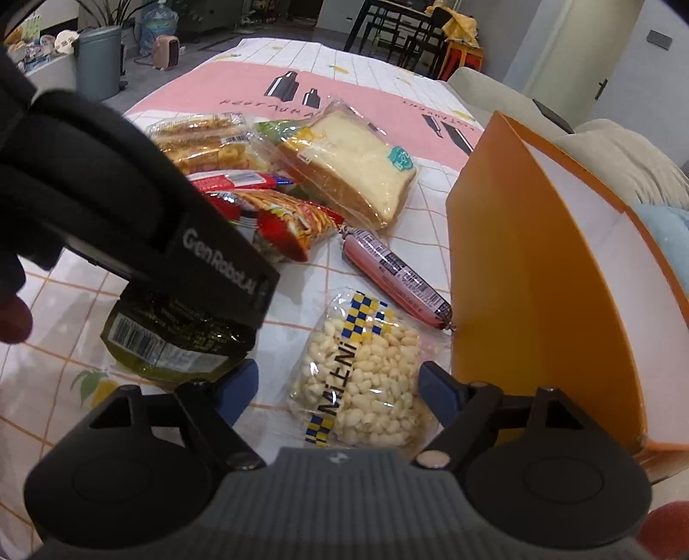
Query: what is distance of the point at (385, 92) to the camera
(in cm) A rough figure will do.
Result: roughly 56 cm
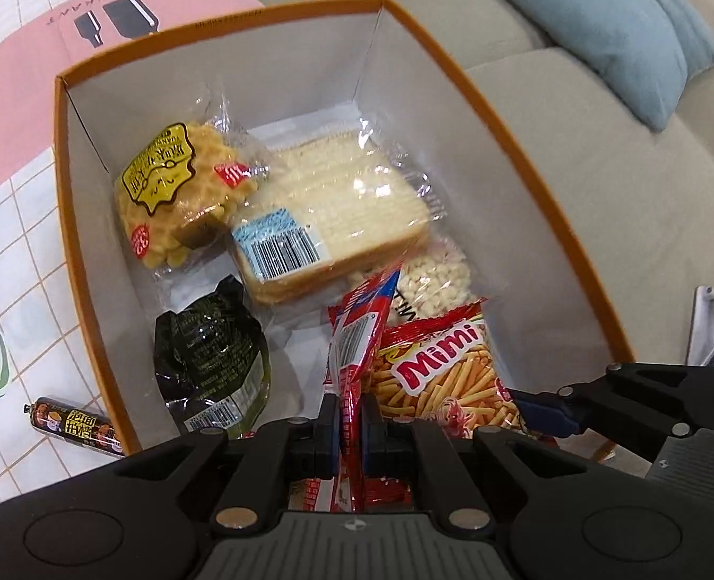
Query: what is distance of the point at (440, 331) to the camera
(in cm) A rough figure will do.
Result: roughly 19 cm
